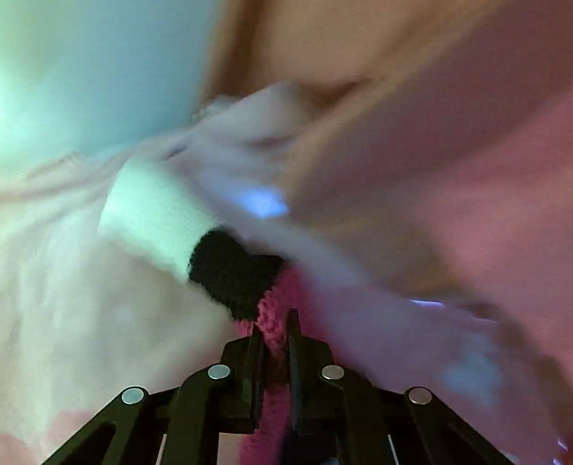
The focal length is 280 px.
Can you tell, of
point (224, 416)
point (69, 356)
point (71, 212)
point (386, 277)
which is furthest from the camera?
point (386, 277)

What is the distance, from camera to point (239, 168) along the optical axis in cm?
27.4

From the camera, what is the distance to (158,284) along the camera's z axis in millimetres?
193

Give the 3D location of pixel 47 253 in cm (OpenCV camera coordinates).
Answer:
(-19.8, 1.5, 17.3)

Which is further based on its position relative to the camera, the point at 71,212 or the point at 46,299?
the point at 71,212

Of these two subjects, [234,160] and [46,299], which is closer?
[46,299]

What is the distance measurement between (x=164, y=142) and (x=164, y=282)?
17.2 cm

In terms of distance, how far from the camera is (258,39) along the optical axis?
0.810 feet

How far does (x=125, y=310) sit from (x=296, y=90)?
0.760 feet

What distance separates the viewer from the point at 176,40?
10.11 inches

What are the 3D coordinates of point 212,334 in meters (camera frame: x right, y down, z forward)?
(-0.052, 0.071, 0.184)

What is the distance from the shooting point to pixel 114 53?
23.1 centimetres

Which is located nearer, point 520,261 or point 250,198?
point 520,261

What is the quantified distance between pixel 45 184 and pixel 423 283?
1.318ft

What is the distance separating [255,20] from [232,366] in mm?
308

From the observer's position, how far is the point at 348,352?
8.60 inches

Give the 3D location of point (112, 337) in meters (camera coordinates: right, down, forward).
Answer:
(-0.117, 0.069, 0.155)

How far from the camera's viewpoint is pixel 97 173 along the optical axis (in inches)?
9.64

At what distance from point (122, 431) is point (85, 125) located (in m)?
0.354

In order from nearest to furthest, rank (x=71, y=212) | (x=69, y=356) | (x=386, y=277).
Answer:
(x=69, y=356) → (x=71, y=212) → (x=386, y=277)

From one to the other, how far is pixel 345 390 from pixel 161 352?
0.145 m

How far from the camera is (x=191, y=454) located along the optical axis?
41mm

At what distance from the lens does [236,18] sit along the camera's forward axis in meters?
0.236
